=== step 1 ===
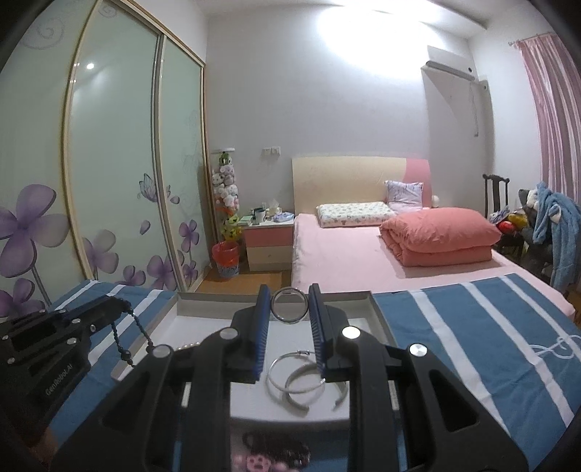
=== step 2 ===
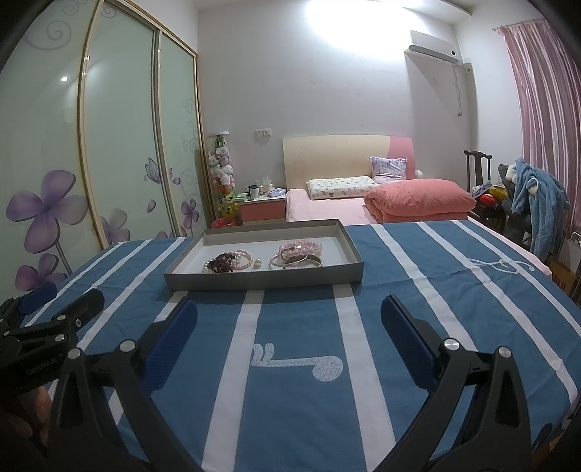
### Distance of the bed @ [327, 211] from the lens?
164 cm

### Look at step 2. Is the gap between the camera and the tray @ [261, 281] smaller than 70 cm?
yes

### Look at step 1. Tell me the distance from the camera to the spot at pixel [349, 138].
200 cm

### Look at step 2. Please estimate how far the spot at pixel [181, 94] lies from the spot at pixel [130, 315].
214 cm

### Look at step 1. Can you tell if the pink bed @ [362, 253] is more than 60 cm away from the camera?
yes

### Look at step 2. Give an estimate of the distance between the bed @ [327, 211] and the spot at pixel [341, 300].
139 cm

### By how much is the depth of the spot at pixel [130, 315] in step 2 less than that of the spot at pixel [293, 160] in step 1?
179 cm

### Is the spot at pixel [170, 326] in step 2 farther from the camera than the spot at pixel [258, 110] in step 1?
no

